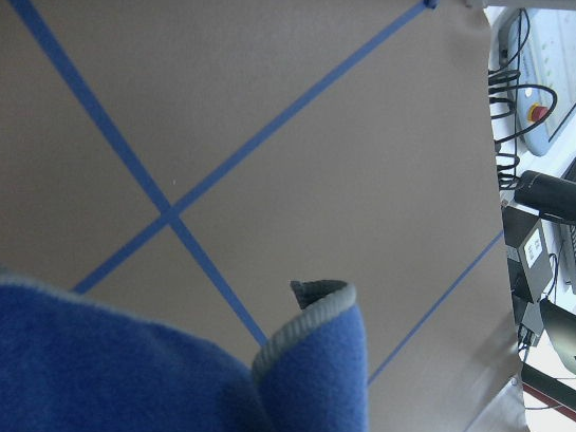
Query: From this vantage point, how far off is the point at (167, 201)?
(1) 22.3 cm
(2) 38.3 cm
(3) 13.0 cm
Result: 2
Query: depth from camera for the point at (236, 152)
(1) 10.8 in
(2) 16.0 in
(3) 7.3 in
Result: 2
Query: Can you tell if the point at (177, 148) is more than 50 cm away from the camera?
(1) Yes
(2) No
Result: 2
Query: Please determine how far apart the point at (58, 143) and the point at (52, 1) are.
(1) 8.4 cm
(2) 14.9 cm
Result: 1
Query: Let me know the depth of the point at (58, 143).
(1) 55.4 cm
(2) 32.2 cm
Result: 2
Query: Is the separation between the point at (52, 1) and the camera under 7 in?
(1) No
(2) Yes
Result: 1
